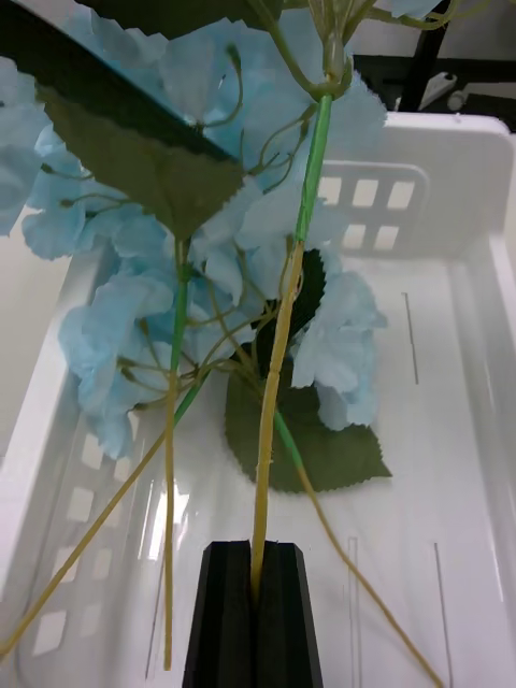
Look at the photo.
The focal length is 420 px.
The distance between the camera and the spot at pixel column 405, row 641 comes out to 0.23 metres.
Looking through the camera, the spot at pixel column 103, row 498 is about 0.23 metres away.
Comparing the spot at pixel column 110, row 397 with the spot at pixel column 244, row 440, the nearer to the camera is the spot at pixel column 110, row 397.
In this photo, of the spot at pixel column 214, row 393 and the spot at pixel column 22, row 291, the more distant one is the spot at pixel column 22, row 291.
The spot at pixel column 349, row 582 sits 0.24 metres from the camera.
